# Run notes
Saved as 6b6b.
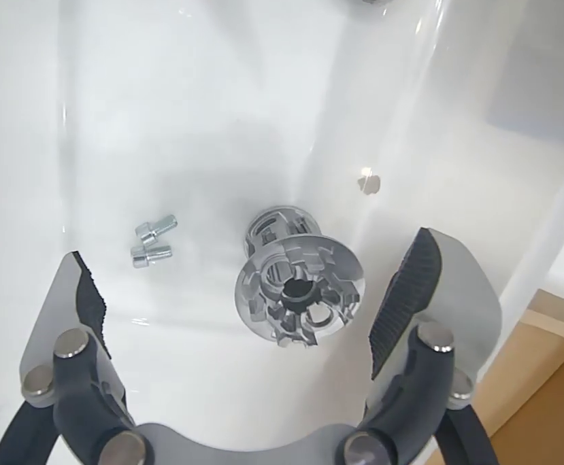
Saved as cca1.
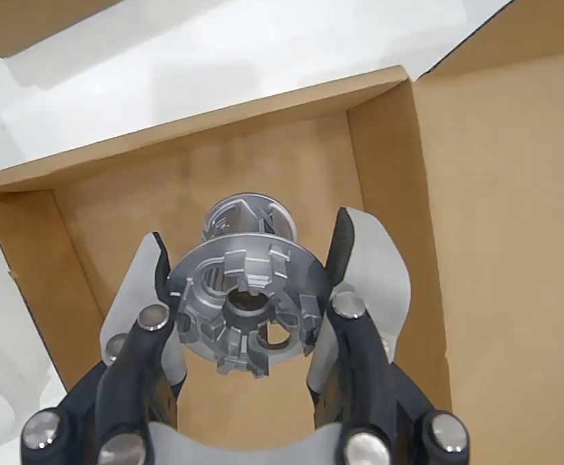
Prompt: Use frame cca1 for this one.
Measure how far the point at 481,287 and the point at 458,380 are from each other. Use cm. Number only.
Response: 6.2

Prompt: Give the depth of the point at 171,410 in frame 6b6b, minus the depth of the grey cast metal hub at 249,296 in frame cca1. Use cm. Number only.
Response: 13.7

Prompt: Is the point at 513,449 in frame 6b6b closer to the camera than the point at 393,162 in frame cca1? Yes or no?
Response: No.

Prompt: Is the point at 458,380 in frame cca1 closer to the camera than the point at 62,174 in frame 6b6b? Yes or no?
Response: No.

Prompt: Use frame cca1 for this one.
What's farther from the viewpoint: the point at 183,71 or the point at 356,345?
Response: point at 183,71

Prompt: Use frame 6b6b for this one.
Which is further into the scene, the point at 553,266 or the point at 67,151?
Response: point at 553,266

